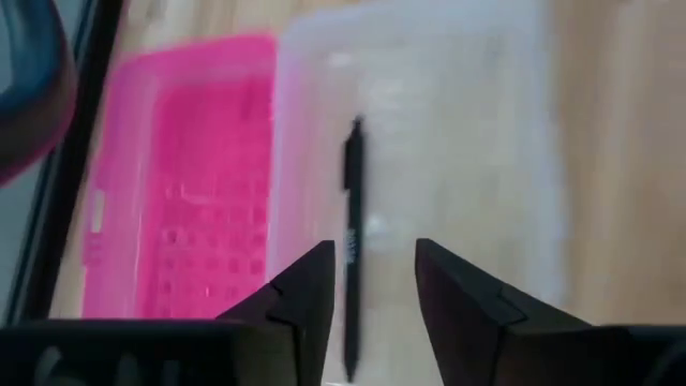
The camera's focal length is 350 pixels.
Q1. distance from fingertips to the black pen at (352, 216) (mm)?
A1. about 89 mm

